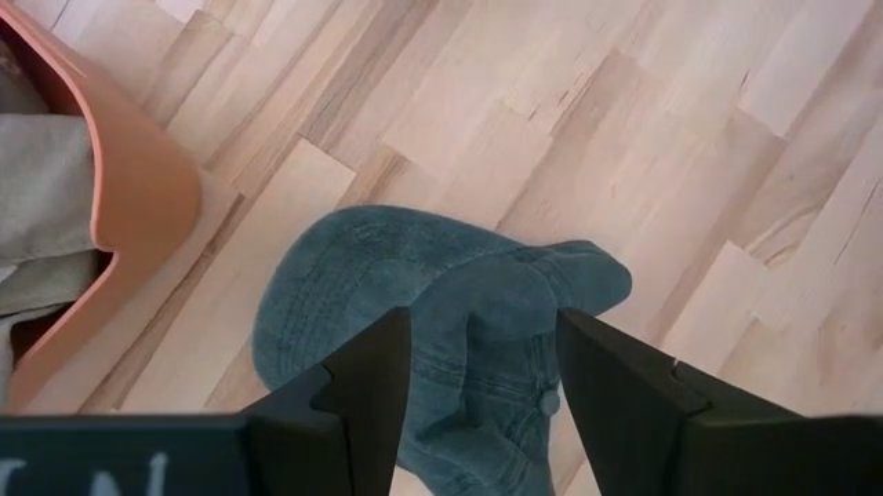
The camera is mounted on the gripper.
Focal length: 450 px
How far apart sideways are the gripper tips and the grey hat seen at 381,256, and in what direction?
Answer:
Left by 4.7cm
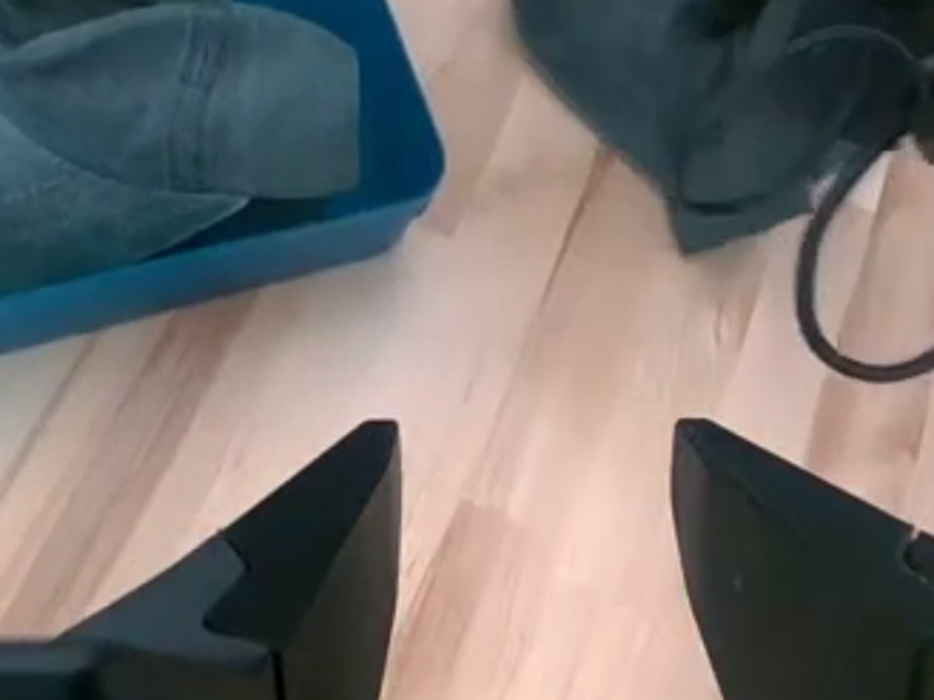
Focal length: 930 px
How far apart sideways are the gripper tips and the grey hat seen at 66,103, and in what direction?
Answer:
Left by 13.9cm
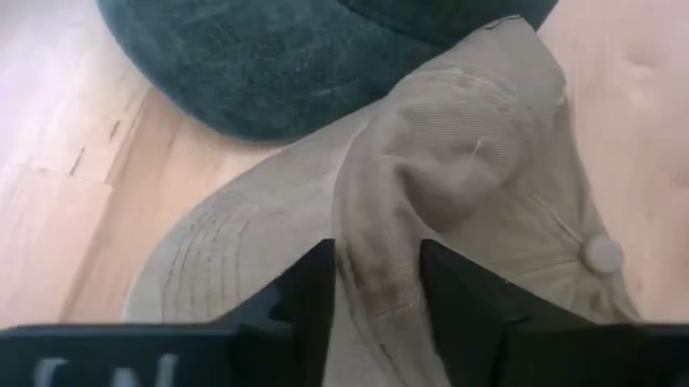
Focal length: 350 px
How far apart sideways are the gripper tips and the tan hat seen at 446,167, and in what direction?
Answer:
Right by 2.1cm
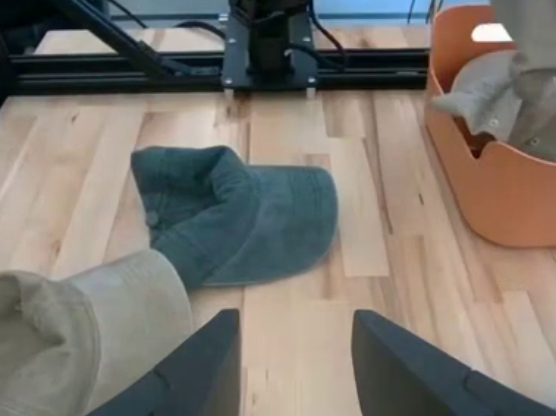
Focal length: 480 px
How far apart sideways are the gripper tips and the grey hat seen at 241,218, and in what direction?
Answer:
Left by 2.5cm
